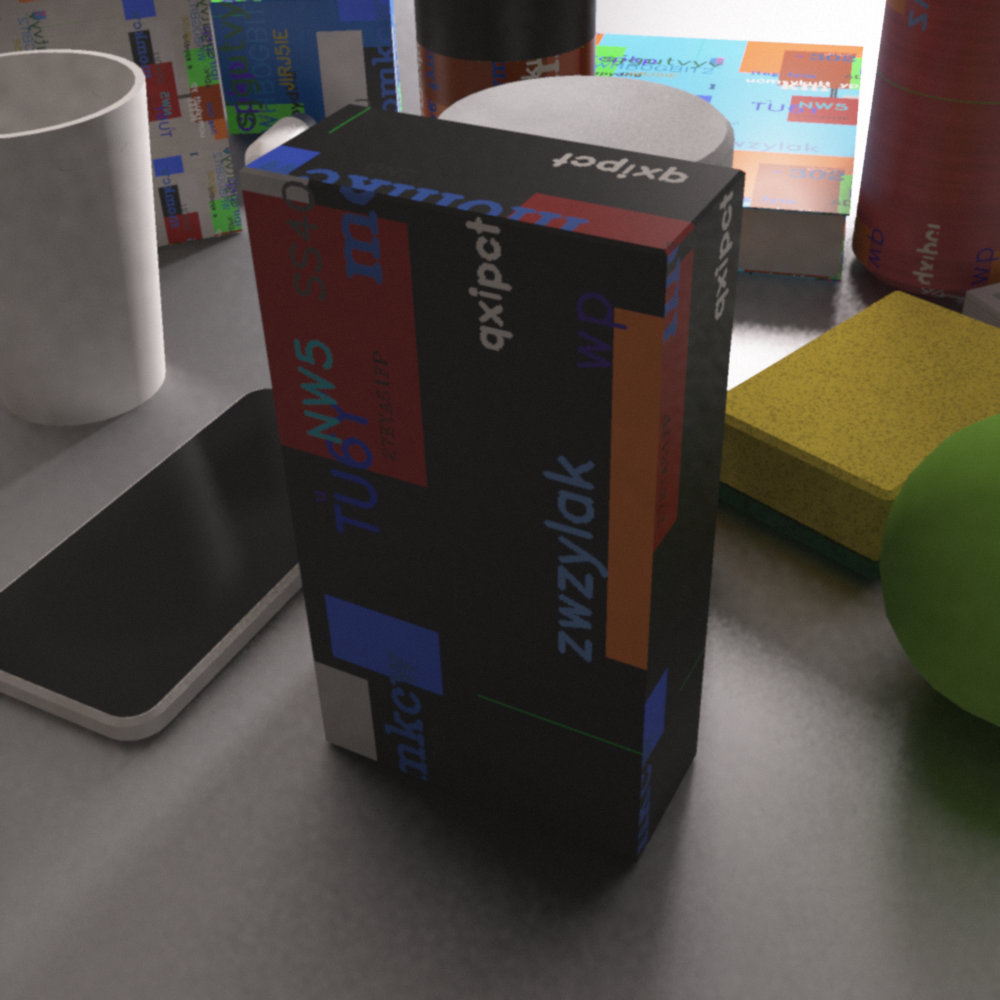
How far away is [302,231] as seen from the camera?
253 mm

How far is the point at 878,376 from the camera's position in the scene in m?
0.421

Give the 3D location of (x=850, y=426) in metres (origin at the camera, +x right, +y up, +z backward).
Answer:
(0.105, 0.022, -0.399)

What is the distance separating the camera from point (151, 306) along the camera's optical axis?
46.8 centimetres

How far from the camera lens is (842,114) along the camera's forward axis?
1.997 feet

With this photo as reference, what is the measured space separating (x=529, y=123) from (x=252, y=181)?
0.096 meters

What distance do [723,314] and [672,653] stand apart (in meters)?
0.076

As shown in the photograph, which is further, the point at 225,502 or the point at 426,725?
the point at 225,502

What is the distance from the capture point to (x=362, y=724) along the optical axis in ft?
1.090

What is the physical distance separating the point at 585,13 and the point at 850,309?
0.546 ft

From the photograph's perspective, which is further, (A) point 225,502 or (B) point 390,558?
(A) point 225,502

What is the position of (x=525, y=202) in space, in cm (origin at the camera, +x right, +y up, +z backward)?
(0.4, 5.2, -23.5)

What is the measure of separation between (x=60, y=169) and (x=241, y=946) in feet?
0.797

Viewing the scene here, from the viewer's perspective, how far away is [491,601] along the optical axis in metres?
0.285

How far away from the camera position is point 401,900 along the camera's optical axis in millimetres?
305

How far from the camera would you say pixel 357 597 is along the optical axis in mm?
306
